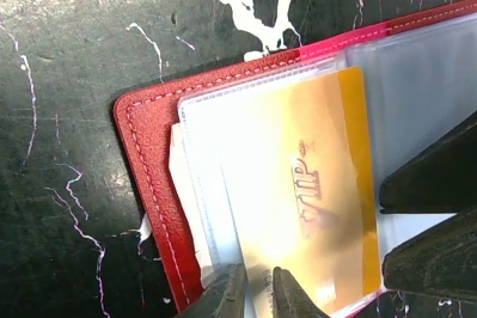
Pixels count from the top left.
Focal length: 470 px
1. Is the holder at x=146, y=170 less than 3.9 inches away from the gripper tips or not? Answer yes or no.
yes
